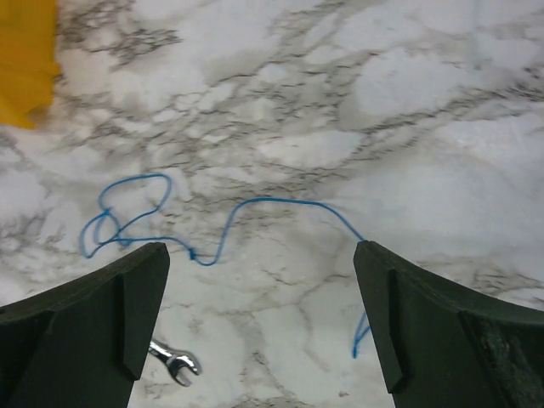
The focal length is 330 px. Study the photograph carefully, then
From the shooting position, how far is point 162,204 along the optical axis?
0.926 feet

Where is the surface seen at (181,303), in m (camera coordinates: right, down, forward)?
(-0.080, 0.083, 0.286)

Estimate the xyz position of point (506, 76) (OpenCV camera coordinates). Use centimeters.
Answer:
(14.1, -7.9, 20.1)

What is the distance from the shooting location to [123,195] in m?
0.294

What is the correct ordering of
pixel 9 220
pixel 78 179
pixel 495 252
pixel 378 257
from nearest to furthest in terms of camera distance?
1. pixel 378 257
2. pixel 495 252
3. pixel 78 179
4. pixel 9 220

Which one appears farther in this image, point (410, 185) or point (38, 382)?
point (410, 185)

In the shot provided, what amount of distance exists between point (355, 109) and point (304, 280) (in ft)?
0.423

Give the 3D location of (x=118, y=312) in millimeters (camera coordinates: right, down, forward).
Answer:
(-48, 33, 102)

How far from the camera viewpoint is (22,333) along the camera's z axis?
0.211 ft

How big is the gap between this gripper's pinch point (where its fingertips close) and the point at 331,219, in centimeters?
10.4

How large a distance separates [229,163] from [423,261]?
157 millimetres

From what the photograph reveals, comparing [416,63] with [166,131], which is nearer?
[416,63]

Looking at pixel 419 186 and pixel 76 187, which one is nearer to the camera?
pixel 419 186

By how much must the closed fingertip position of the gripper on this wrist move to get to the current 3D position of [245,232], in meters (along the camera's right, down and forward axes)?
(-0.017, 0.001, 0.113)

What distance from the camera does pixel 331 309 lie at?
0.809 feet

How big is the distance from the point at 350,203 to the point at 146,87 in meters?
0.192

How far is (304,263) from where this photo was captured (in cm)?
25.0

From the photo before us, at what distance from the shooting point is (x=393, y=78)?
220 mm

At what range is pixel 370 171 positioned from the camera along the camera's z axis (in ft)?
0.754

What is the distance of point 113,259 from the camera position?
0.304 m

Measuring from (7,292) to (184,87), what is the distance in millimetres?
295

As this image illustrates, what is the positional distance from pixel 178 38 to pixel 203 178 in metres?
0.113

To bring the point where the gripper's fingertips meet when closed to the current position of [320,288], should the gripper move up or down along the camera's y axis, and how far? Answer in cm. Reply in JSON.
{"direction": "down", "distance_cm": 4.2}

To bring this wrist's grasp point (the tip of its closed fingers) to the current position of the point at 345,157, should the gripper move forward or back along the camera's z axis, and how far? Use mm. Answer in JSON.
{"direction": "forward", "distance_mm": 85}

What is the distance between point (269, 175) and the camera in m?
0.252

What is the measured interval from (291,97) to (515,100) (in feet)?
0.464

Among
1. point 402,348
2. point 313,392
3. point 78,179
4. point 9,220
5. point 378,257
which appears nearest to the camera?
point 402,348
